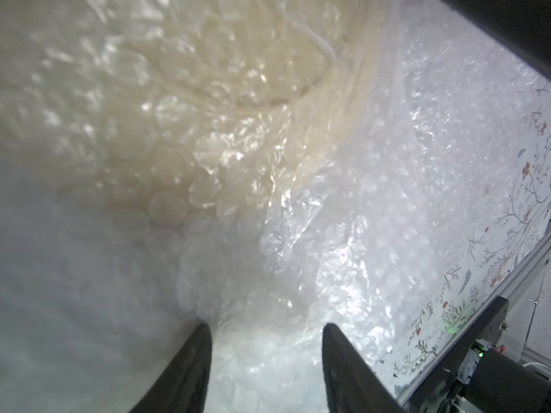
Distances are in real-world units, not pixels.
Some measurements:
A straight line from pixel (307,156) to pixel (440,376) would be 27.4 centimetres long.
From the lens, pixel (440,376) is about 23.3 centimetres away.
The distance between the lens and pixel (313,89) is 8.6 centimetres.
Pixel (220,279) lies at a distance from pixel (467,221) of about 20.7 centimetres.
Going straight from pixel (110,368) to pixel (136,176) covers 6.0 centimetres.
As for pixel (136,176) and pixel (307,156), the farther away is pixel (307,156).
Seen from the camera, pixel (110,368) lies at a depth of 7.5 centimetres.
